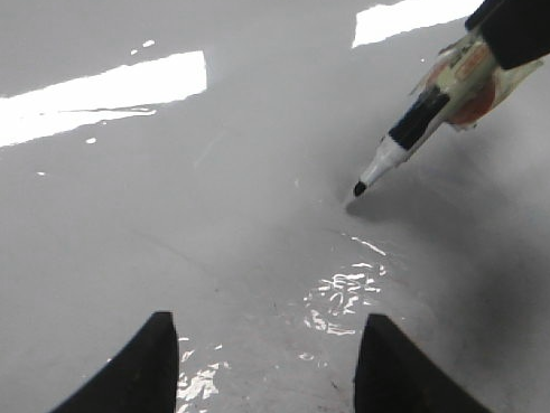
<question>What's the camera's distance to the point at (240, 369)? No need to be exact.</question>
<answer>About 22 cm.</answer>
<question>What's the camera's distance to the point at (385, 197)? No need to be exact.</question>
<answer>About 28 cm.</answer>
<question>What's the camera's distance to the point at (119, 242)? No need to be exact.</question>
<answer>About 21 cm.</answer>
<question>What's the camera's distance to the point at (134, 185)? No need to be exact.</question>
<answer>About 22 cm.</answer>
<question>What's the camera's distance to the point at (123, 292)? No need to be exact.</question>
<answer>About 21 cm.</answer>
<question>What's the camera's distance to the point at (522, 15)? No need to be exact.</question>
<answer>About 21 cm.</answer>
